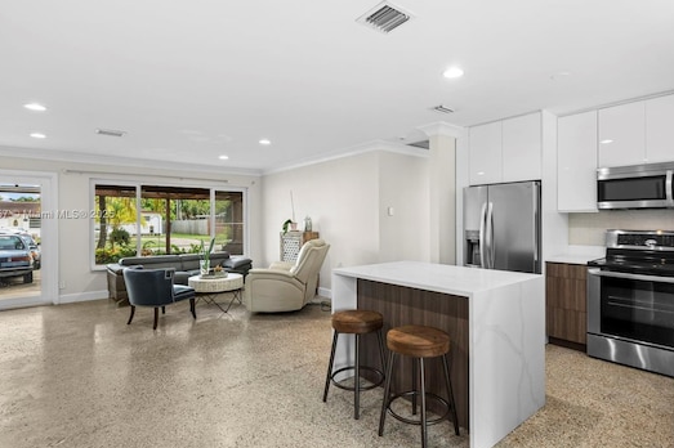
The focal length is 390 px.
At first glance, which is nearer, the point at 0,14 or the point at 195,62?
the point at 0,14

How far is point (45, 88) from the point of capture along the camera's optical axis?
3516 mm

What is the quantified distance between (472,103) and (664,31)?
1.66 metres

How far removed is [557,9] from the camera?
2.08 metres

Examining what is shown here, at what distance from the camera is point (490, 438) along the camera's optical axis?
7.39 ft

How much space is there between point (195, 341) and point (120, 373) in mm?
918

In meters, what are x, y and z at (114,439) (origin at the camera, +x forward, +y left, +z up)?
(2.54, 1.37, -1.33)

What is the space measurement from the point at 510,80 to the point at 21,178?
7.14 m

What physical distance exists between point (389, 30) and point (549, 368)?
3.12m

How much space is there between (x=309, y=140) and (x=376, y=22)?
339cm

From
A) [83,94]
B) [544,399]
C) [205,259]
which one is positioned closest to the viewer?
[544,399]

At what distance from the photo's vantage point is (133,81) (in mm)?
3337

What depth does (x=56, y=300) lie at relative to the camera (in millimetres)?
6633

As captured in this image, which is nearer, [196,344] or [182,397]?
[182,397]

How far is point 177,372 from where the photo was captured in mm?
3577

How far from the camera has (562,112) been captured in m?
4.00

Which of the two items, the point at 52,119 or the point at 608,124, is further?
the point at 52,119

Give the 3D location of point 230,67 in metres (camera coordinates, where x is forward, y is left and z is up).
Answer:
(3.02, 0.81, 1.20)

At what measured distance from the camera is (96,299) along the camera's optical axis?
6966 millimetres

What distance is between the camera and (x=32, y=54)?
112 inches

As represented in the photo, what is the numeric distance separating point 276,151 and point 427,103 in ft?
10.5

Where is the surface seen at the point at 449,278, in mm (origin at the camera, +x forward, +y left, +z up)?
(2570, -754, -364)

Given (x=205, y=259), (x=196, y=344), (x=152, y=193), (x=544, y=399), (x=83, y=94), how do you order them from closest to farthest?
(x=544, y=399) < (x=83, y=94) < (x=196, y=344) < (x=205, y=259) < (x=152, y=193)
